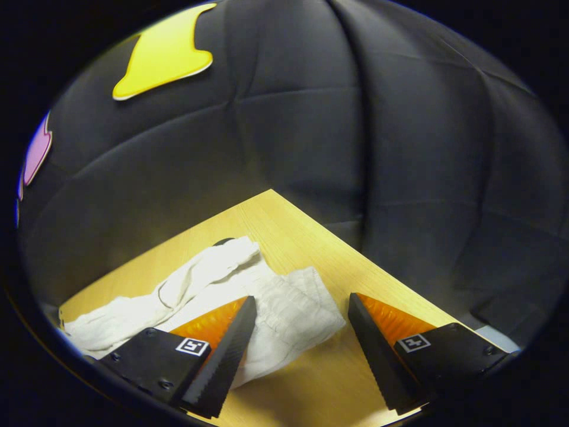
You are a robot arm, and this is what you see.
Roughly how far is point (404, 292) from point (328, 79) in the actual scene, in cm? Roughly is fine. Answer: Approximately 34 centimetres.
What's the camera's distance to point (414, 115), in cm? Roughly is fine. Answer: Roughly 24 centimetres from the viewpoint.
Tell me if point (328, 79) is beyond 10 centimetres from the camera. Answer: Yes
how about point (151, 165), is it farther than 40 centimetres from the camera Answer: No
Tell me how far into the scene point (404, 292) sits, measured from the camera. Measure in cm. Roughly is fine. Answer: About 10 centimetres from the camera.
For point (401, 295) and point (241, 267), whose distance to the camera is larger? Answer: That's point (241, 267).
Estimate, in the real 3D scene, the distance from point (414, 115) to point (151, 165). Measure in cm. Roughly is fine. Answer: That's roughly 43 centimetres.
